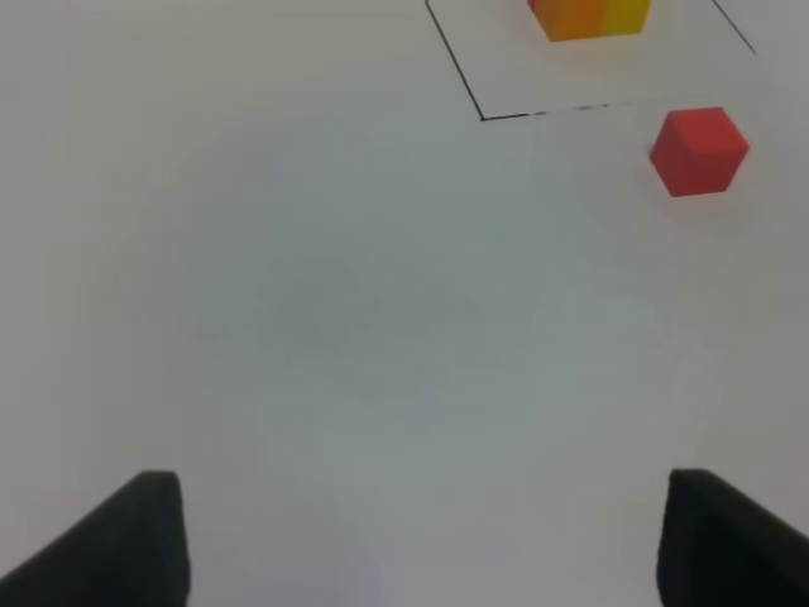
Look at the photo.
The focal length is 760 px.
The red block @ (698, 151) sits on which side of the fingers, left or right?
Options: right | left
right
